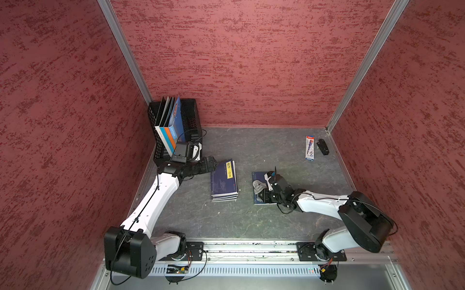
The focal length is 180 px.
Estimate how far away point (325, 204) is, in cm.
53.2
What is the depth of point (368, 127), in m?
0.91
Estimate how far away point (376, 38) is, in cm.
81.7
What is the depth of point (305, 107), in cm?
112.7
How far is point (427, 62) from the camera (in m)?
0.62
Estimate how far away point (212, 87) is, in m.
1.02
